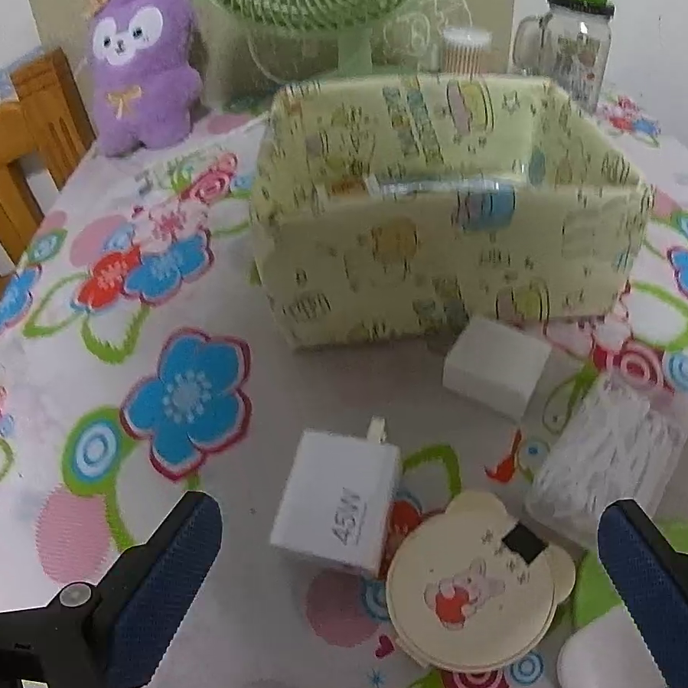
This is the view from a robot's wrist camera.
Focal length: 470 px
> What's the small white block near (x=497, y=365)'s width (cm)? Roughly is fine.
5cm.
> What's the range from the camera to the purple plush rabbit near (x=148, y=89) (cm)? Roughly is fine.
37cm.
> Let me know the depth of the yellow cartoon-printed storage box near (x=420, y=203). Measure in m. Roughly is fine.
0.19m.
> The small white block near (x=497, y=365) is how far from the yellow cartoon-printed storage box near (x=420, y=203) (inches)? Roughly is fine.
4in.
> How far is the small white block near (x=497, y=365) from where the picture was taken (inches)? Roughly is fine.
9in.
